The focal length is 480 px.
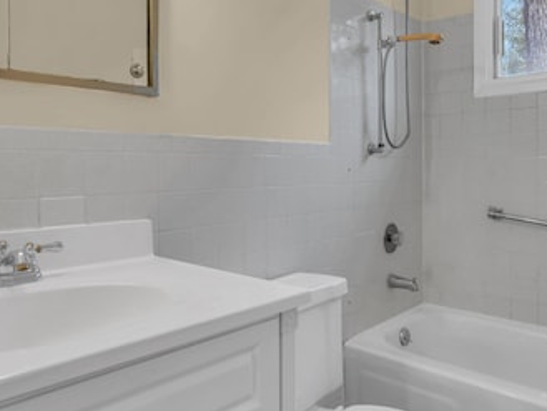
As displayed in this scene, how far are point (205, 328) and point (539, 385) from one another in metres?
2.03

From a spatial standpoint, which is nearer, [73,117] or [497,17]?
[73,117]

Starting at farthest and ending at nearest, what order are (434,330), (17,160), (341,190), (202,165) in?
(434,330)
(341,190)
(202,165)
(17,160)

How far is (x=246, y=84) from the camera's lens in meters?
1.66

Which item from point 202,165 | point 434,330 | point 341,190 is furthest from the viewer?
point 434,330

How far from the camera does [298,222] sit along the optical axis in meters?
1.87

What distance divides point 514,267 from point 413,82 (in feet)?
3.44

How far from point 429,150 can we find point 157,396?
2.23 meters

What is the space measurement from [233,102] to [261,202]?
0.36m

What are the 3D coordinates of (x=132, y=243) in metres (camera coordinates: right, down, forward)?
(-0.39, 0.10, 1.32)

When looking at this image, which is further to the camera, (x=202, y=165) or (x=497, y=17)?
(x=497, y=17)

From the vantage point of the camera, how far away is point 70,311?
1.07 metres

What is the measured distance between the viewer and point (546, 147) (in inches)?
90.6

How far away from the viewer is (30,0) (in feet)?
3.71

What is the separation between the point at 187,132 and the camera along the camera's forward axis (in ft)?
4.84

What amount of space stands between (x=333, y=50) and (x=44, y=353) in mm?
1719

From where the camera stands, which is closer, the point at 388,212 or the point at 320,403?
the point at 320,403

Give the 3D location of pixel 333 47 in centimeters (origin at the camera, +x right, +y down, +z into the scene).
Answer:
(25, -68, 202)

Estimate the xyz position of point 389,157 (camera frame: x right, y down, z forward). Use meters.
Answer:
(0.57, -0.24, 2.39)

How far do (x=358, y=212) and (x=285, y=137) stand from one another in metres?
0.58

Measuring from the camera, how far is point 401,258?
8.21 feet

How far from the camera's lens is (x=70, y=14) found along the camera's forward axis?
1.21 metres

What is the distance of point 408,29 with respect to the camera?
246 cm
